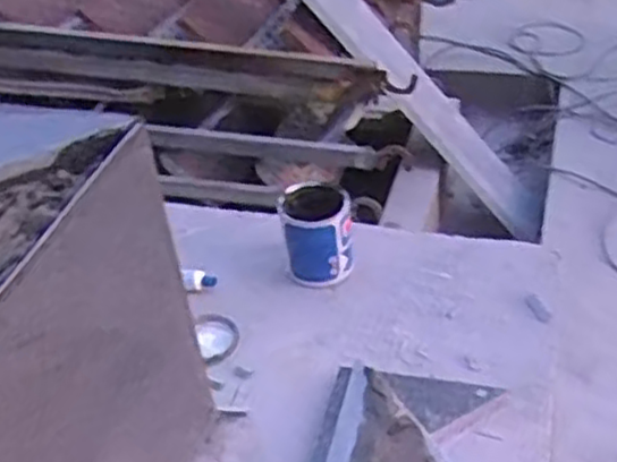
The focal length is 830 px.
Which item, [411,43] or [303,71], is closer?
[303,71]

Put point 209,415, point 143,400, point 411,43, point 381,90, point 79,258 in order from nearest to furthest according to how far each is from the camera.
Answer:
point 79,258 < point 143,400 < point 209,415 < point 381,90 < point 411,43

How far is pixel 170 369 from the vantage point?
89.8 cm

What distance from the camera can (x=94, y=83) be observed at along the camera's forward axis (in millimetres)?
2611

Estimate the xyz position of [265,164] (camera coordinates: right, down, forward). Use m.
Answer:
(-0.123, -0.192, 2.406)

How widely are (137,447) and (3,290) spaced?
28.5cm

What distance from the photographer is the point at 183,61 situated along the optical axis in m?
2.481

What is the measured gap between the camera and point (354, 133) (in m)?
2.518

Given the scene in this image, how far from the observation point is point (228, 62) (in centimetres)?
247.1

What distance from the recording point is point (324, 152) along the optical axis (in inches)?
90.21

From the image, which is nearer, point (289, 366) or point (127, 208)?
point (127, 208)

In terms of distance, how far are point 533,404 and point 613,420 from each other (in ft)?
2.516

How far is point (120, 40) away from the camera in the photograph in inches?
98.70

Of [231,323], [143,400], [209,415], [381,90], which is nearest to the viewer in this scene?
[143,400]

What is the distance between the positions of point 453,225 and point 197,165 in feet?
2.714

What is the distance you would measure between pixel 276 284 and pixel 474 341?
31.9cm

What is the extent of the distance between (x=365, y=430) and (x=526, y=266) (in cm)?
40.2

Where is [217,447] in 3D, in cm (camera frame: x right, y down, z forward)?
(-11.2, 26.6, 101.6)

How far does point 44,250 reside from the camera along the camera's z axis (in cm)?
65.2

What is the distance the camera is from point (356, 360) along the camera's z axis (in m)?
1.090

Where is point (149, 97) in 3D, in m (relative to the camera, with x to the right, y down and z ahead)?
(-0.491, -0.411, 2.565)

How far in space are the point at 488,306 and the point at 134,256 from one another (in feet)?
1.867

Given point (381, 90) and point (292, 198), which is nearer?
point (292, 198)
